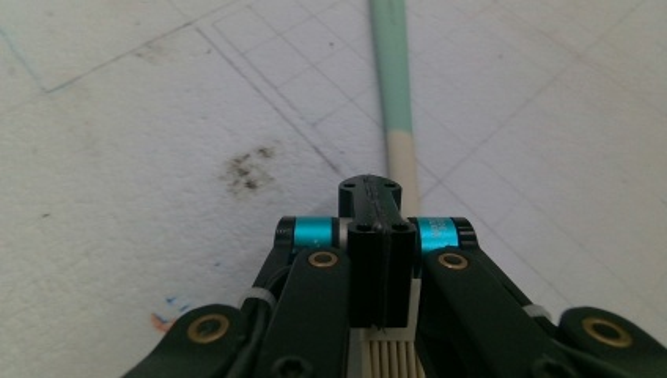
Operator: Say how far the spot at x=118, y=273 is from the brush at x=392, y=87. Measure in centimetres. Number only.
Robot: 12.0
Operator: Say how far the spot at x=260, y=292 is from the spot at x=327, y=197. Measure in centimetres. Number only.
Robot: 5.7
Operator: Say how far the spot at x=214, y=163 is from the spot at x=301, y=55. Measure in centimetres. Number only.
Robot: 6.1
